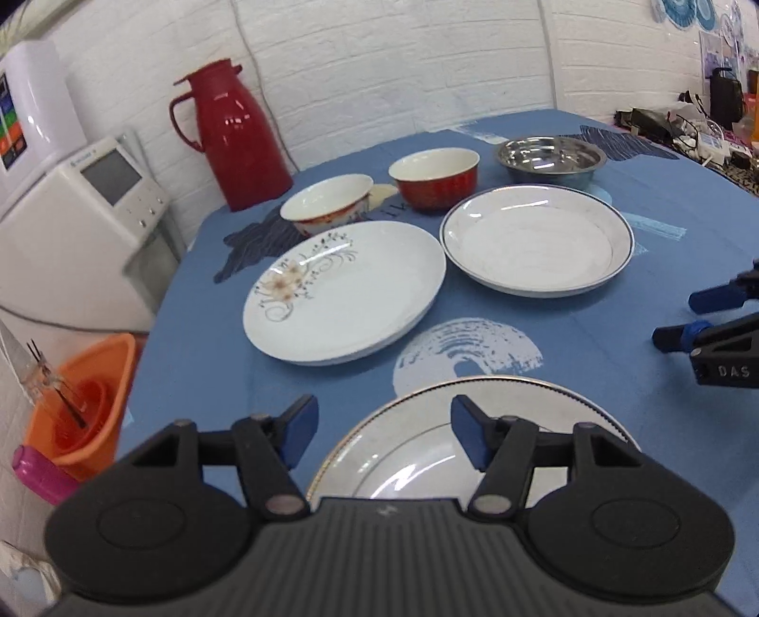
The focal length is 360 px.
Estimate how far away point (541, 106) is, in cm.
72.5
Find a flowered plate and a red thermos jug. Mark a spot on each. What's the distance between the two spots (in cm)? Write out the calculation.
Flowered plate: pixel (341, 296), depth ~ 32.2 cm
Red thermos jug: pixel (238, 144), depth ~ 53.1 cm
Offset across the image ~ 36.3 cm
Depth offset = 53.1 - 32.2 = 20.9 cm
Total distance = sqrt(offset across the image**2 + depth offset**2) = sqrt(36.3**2 + 20.9**2) = 41.9 cm
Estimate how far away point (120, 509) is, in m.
0.046
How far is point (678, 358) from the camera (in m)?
0.190
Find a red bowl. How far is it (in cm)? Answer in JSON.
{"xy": [428, 189], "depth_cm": 36.2}
